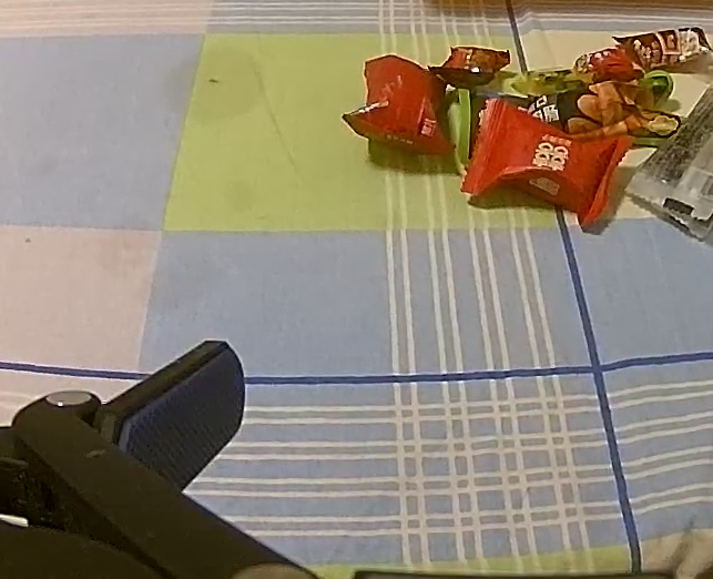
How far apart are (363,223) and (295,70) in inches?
4.53

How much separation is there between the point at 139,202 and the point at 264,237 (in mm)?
64

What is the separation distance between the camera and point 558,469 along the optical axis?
28.1 cm

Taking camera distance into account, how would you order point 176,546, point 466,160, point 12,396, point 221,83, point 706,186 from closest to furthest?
point 176,546 < point 12,396 < point 706,186 < point 466,160 < point 221,83

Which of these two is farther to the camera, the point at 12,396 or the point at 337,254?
the point at 337,254

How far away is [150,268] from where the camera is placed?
1.134 feet

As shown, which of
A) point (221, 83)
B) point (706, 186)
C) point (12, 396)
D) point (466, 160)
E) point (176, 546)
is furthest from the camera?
point (221, 83)

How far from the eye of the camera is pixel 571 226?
35.1 centimetres

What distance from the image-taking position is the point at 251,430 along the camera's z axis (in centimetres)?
29.9

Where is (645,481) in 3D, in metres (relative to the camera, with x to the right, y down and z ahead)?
(0.098, 0.070, 0.275)

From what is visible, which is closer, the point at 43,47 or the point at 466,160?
the point at 466,160

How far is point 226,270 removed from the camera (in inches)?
13.52

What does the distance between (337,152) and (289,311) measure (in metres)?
0.09

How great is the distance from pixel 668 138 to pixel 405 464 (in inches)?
7.79

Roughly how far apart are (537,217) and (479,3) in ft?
0.57

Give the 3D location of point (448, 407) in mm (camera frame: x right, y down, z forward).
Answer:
(32, 43, 300)

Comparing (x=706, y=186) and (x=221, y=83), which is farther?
(x=221, y=83)

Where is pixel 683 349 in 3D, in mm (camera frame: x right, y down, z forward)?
(126, 26, 307)

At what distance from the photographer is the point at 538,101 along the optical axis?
1.235 feet

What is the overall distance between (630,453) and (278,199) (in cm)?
18.5

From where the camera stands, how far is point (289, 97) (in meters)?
0.41

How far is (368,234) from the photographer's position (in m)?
0.35

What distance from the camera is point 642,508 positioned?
269mm
